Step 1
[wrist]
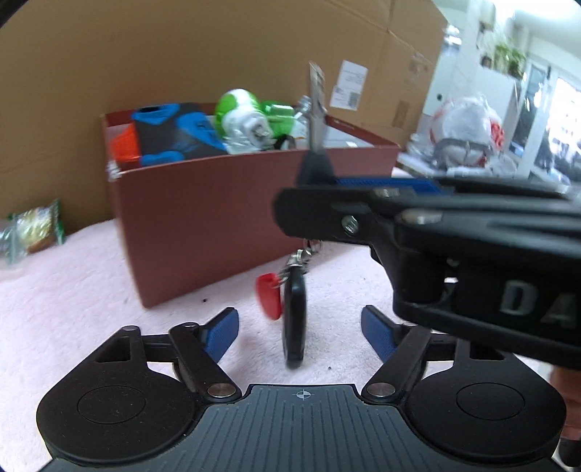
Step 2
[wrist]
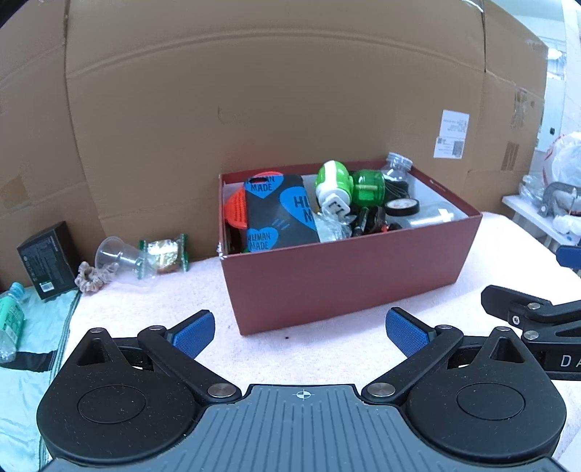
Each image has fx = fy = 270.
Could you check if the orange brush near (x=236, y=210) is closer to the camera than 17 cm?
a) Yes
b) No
b
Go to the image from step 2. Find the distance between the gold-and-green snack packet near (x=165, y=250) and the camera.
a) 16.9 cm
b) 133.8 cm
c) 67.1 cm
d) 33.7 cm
d
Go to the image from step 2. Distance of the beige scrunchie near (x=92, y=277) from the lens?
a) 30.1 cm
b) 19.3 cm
a
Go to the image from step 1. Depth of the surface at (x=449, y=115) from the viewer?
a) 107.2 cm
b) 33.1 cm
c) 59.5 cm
c
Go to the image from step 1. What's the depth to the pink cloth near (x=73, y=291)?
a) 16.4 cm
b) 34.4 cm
a
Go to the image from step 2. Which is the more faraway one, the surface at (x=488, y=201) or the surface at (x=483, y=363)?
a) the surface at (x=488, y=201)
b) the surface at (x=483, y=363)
a
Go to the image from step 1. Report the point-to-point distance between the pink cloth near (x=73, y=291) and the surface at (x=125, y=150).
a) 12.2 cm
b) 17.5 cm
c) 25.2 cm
a
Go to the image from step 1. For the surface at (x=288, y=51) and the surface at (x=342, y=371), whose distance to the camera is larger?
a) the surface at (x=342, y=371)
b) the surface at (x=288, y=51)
b
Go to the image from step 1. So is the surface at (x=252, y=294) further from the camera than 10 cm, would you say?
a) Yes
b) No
a
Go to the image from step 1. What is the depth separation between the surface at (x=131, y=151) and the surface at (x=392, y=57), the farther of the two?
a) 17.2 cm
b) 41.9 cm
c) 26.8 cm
c
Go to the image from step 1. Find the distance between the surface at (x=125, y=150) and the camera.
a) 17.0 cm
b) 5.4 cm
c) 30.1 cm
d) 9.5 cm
a
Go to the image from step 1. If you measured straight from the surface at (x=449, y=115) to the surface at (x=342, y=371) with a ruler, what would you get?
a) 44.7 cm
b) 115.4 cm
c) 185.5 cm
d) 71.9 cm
d
